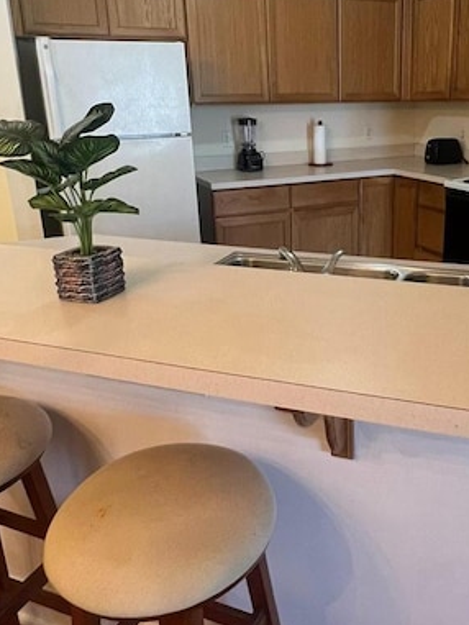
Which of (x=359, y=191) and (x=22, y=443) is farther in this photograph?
(x=359, y=191)

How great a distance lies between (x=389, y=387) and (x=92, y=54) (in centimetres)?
272

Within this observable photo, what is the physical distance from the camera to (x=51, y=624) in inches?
68.4

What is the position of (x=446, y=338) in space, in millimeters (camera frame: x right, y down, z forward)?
(355, 40, 880)

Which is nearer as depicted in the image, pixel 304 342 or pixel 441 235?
pixel 304 342

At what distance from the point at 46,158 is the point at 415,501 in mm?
942

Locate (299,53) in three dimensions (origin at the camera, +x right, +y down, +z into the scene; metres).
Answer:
(0.45, -1.76, 3.55)

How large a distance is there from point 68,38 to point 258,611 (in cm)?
305

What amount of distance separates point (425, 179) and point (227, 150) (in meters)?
1.43

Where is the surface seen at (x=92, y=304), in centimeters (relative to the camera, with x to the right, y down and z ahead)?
(-27, -3, 118)

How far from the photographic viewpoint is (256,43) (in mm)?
3445

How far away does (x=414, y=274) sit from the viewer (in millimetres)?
1590

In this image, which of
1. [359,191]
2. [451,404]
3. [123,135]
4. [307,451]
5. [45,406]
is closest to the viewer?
[451,404]

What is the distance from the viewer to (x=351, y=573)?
1197mm

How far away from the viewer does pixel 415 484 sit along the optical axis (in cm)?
104

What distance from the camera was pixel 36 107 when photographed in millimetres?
3222

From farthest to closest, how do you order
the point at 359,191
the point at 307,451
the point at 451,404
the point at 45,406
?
the point at 359,191 → the point at 45,406 → the point at 307,451 → the point at 451,404

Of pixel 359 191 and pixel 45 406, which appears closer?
pixel 45 406

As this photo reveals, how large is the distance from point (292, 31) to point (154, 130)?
1246 millimetres

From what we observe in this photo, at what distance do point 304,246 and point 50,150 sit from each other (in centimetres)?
270

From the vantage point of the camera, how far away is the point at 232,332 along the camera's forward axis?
3.26 feet

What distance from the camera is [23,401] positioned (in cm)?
136

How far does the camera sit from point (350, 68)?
12.1 feet
